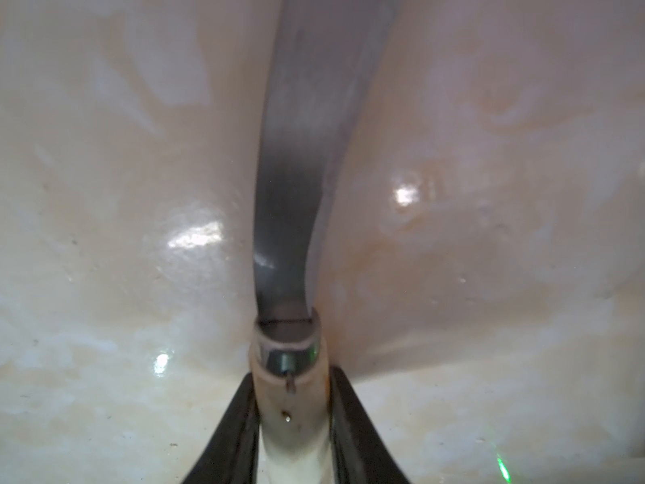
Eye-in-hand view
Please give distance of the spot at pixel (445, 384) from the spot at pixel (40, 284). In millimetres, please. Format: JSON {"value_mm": 135}
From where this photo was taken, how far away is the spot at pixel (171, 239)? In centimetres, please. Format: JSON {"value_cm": 6.7}
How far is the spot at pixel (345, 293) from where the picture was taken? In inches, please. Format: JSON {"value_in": 3.1}
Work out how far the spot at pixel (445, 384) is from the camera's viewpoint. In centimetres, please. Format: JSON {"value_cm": 10.2}
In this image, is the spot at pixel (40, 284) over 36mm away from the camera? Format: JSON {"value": true}
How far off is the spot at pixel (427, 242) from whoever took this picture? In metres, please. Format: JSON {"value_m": 0.071}
